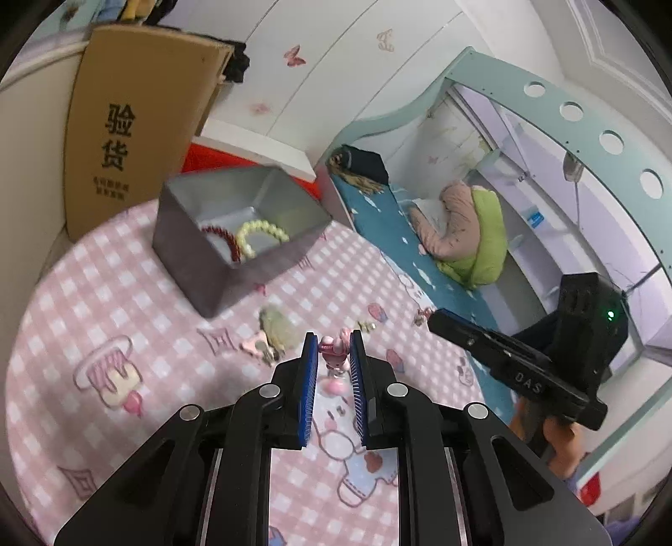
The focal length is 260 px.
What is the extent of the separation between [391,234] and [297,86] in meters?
0.978

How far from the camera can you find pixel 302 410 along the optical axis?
6.9 cm

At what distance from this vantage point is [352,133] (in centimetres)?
142.1

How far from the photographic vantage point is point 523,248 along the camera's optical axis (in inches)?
57.60

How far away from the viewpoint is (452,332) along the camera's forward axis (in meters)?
0.183

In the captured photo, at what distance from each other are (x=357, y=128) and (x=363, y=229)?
29.20 inches

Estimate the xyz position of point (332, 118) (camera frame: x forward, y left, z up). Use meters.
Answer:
(1.334, -0.005, 0.962)

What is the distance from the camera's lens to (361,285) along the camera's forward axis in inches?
13.41

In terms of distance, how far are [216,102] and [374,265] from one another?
132.8 cm

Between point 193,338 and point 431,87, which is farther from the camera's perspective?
point 431,87

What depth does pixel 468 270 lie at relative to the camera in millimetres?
1445

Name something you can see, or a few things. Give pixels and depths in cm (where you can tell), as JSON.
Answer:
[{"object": "pink charm", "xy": [334, 357], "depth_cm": 12.5}, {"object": "pale pearl bracelet", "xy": [261, 235]}, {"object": "dark red bead bracelet", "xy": [224, 235]}, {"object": "pink checked tablecloth", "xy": [105, 302]}, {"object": "grey box", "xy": [219, 269], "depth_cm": 15.2}]

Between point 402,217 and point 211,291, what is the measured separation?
1.631m

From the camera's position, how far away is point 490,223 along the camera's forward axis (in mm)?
1387

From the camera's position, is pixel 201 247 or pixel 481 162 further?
pixel 481 162

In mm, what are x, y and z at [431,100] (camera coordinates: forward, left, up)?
(1291, -645, 1160)

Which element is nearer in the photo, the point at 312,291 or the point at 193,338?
the point at 193,338

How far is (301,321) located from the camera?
0.246m
